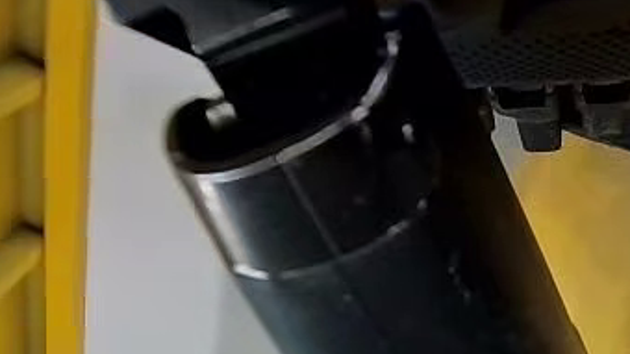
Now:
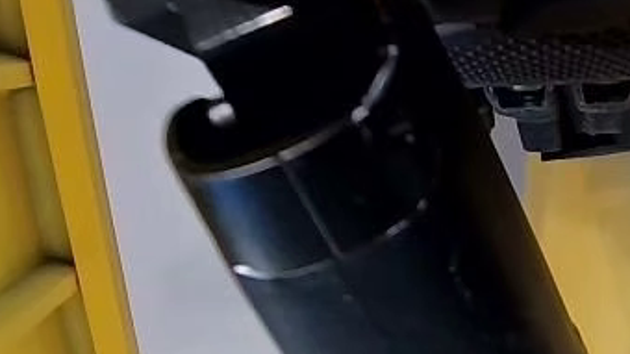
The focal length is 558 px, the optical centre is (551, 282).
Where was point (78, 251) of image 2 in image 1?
[51, 57]
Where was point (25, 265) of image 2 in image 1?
out of view
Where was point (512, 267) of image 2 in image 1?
on the gripper
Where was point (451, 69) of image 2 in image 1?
on the gripper
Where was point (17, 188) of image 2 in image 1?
out of view
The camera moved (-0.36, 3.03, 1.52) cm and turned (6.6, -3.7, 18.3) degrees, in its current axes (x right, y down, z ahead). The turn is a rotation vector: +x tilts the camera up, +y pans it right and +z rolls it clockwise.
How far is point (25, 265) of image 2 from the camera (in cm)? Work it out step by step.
Match in image 1: out of view, so can't triangulate
Estimated depth ~ 44.4 cm
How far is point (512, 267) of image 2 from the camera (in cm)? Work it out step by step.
Match in image 1: it moves with the camera, so can't triangulate
Estimated depth ~ 6.8 cm
